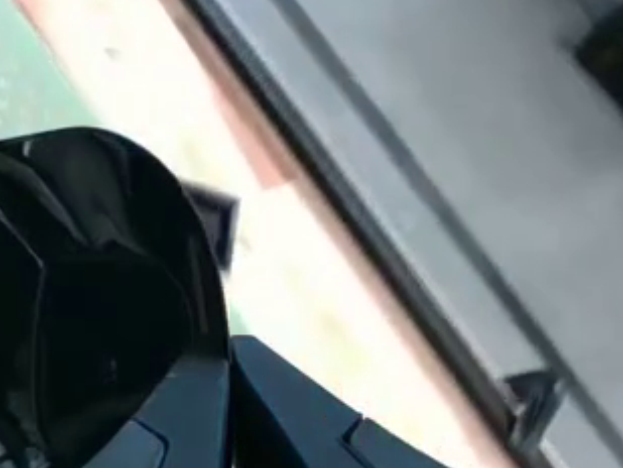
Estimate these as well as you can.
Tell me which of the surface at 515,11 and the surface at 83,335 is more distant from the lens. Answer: the surface at 515,11
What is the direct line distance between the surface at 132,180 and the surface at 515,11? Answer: 267.7 centimeters
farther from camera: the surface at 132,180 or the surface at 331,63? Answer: the surface at 331,63
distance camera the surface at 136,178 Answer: 12.3 centimeters
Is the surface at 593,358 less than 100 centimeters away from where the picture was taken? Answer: no
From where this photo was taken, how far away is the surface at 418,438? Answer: 50.1 centimeters
